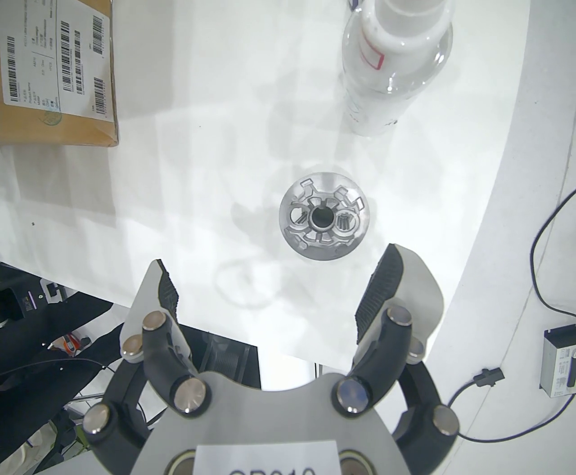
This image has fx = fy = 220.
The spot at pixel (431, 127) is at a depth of fifteen centimetres.
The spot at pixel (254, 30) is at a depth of seventeen centimetres.
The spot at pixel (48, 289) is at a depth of one hundred thirty-one centimetres.
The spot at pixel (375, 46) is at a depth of six centimetres.
